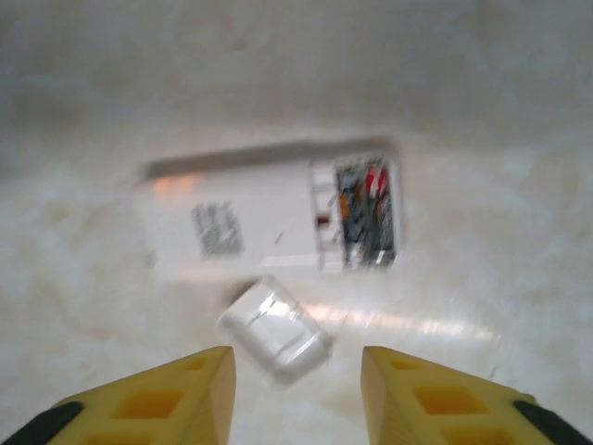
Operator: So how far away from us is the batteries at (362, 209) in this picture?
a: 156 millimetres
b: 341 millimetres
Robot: a
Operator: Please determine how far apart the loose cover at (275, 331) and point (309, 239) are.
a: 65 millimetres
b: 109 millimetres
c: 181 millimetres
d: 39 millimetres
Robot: a
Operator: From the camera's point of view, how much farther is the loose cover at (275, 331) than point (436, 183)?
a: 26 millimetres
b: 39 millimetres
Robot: b
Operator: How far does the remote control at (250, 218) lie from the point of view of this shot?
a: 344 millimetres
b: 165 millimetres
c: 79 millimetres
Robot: b
